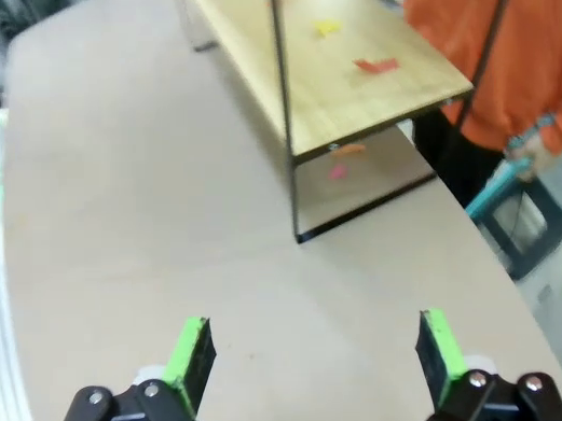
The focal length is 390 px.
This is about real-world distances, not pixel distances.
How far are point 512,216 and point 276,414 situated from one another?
116.5cm

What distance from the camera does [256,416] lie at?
0.360 metres

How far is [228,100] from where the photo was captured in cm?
56.8

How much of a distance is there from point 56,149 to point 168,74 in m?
0.223

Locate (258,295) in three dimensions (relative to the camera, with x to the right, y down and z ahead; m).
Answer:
(-0.025, 0.094, 0.423)

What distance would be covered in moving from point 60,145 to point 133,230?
0.226 metres

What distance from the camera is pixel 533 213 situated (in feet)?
3.578

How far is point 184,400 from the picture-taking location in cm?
10.1

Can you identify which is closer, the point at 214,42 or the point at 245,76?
the point at 245,76

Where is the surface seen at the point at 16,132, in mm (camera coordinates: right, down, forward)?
(-480, -138, 585)

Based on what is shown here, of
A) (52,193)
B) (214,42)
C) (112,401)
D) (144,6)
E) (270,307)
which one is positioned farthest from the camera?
(144,6)

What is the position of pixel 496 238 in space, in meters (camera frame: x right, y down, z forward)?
(0.802, 0.107, 1.299)

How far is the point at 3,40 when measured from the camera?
1.693 meters

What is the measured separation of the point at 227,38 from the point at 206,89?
19.8cm

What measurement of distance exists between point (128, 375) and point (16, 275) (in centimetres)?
22.9

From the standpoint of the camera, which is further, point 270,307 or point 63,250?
point 63,250

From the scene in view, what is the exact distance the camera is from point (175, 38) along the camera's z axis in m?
0.656

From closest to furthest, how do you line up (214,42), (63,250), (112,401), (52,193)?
(112,401)
(63,250)
(52,193)
(214,42)

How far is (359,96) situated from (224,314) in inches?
10.50

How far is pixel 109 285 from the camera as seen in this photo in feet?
1.440

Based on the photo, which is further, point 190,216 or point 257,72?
point 190,216

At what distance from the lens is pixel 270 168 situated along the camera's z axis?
0.502 m

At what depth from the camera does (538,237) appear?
1.069 m
